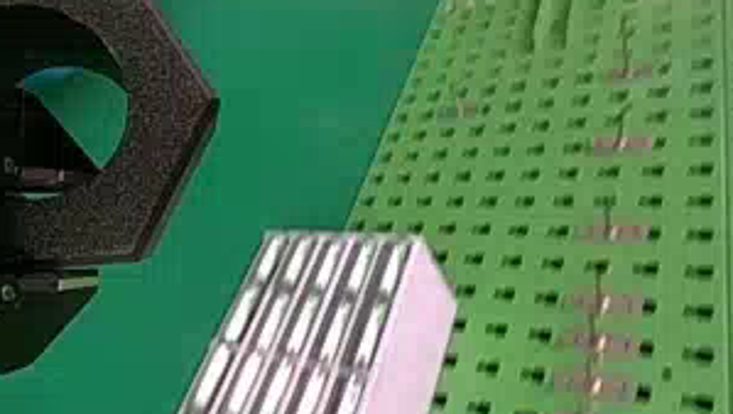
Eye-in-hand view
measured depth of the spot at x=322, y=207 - 32 inches
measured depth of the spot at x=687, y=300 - 23 inches
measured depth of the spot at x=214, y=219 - 24 inches
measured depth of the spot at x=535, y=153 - 32 inches
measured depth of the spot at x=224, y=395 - 21 inches
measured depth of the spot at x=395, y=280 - 22 inches
